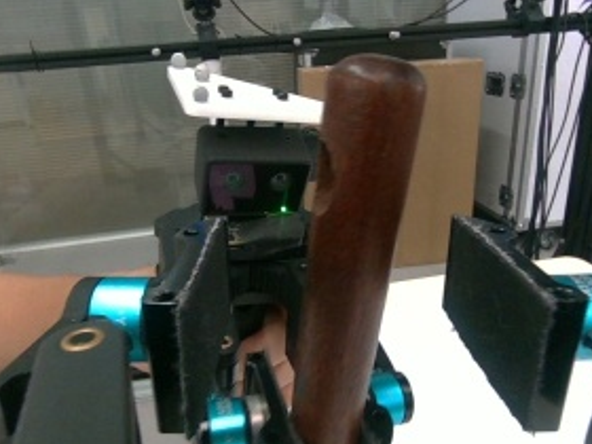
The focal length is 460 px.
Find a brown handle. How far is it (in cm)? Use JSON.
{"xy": [375, 83], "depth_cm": 7.6}
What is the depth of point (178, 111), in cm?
247.1
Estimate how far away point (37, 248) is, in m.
2.59
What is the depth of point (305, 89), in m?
1.86
